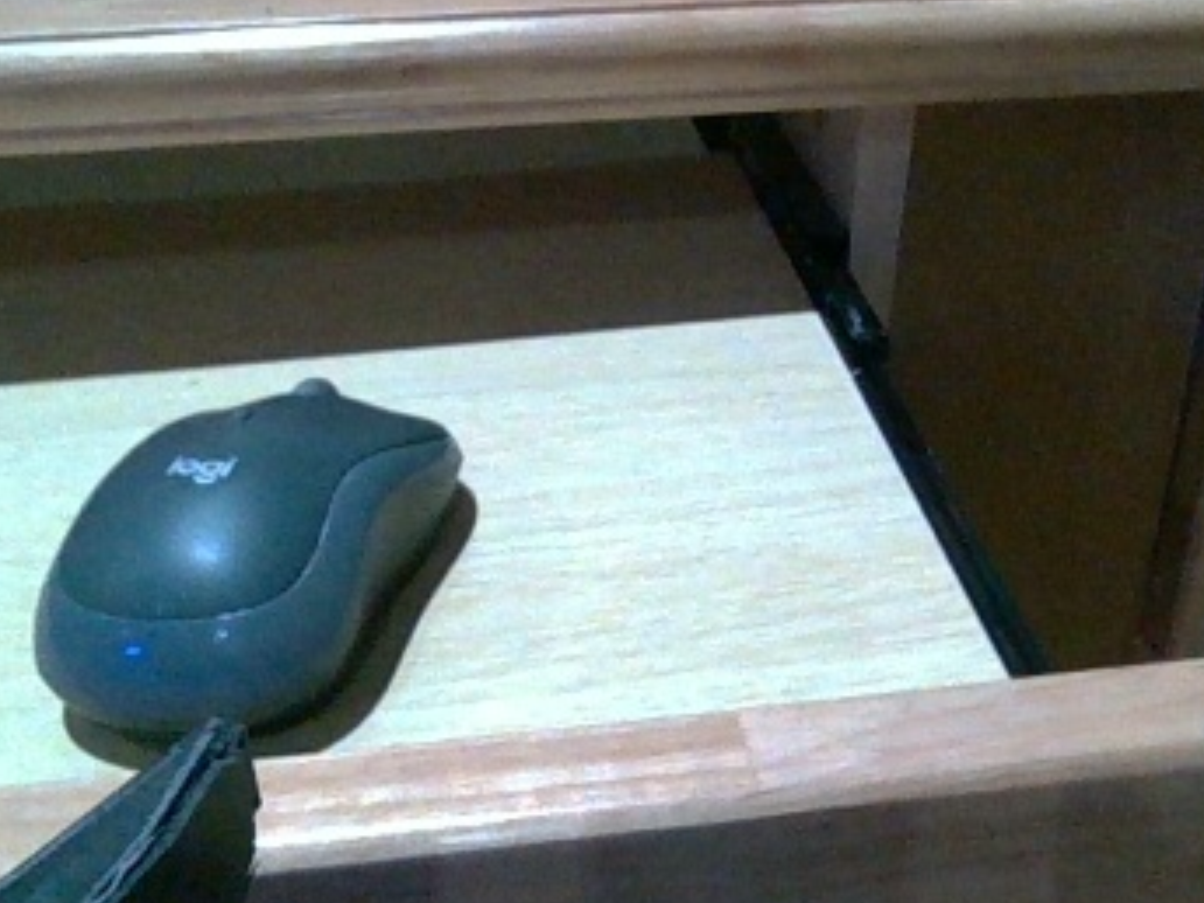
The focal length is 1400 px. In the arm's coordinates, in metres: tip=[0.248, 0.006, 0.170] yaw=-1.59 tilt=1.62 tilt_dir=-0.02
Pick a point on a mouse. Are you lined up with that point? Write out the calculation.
Mouse: pixel (246, 554)
Where the gripper would land if it went straight down: below the image
Offset right in the image ≈ -0.080 m
Offset up in the image ≈ 0.107 m
Image right, in the arm's axes = (cos(yaw), sin(yaw)) = (cos(-1.59), sin(-1.59)) = (-0.019, -1.000)
Image up, in the arm's axes = (-sin(yaw), cos(yaw)) = (1.000, -0.019)
Move = offset right * image right + offset up * image up = -0.080 * (-0.019, -1.000) + 0.107 * (1.000, -0.019) = (0.109, 0.078) m
Goal = tip + move = (0.248, 0.006) + (0.109, 0.078) = (0.357, 0.084) m
Distance to move = sqrt(0.109^2 + 0.078^2) = 0.134 m
Lined up (within 0.02 m)? 0.134 >= 0.02, so no
